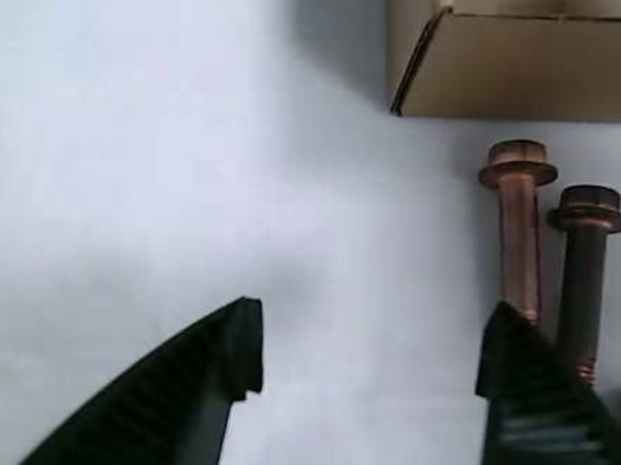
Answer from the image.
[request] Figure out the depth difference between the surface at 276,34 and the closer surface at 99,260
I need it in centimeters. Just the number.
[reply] 2.8
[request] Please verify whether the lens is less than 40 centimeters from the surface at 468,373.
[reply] Yep
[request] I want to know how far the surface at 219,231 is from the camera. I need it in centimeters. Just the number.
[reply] 18.4
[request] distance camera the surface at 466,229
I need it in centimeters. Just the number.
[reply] 18.9
